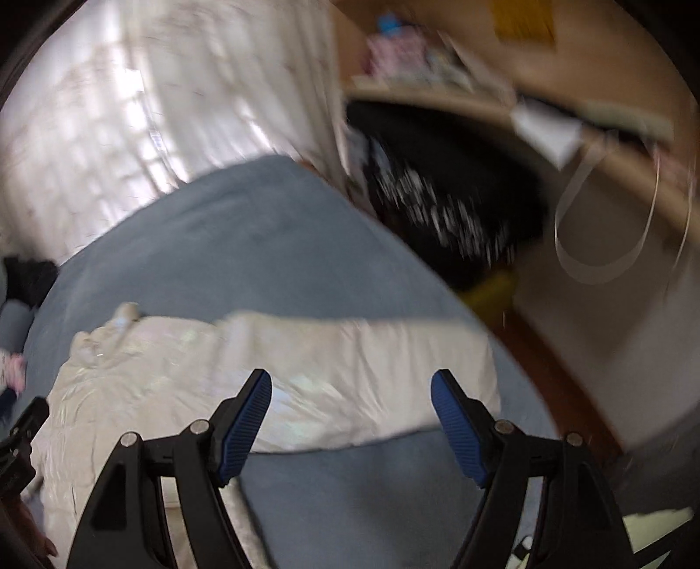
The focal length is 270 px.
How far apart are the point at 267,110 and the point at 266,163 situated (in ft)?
1.056

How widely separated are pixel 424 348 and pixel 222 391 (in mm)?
246

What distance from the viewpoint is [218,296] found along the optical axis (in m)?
0.451

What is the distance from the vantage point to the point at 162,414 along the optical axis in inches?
10.73

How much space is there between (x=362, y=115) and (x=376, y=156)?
17.6 centimetres

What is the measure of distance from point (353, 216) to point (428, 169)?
11.25 inches

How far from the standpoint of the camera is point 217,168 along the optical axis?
99.7 cm

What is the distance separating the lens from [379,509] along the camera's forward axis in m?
0.212

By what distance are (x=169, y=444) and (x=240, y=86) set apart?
51.85 inches

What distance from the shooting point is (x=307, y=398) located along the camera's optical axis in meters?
0.281

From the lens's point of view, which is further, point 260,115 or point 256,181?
point 260,115

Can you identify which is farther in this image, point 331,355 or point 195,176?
point 195,176

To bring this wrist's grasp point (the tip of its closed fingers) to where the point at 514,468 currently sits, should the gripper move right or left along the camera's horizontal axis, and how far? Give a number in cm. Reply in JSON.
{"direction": "right", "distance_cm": 4.4}

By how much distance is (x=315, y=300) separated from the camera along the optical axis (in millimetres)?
416

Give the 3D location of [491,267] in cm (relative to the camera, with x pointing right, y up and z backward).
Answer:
(40.8, 9.9, -70.5)

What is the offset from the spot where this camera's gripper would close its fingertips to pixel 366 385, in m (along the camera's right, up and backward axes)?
(0.016, -0.057, -0.164)

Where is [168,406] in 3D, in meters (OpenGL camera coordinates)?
(-0.242, -0.139, -0.278)

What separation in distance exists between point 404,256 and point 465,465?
0.428m

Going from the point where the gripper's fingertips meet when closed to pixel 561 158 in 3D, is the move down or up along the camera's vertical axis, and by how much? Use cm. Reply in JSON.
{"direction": "up", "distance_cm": 24.8}

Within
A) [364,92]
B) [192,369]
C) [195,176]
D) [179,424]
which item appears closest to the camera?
[179,424]

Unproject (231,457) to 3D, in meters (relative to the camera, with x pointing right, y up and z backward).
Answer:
(-0.037, -0.048, -0.068)

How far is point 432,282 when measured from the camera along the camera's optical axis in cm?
42.7

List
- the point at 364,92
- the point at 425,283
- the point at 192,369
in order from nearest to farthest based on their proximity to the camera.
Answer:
1. the point at 192,369
2. the point at 425,283
3. the point at 364,92

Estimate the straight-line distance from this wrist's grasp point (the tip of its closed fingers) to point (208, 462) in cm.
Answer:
8.1

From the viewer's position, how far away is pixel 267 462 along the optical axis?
254 mm

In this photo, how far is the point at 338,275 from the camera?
1.470ft

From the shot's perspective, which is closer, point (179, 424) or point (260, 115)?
point (179, 424)
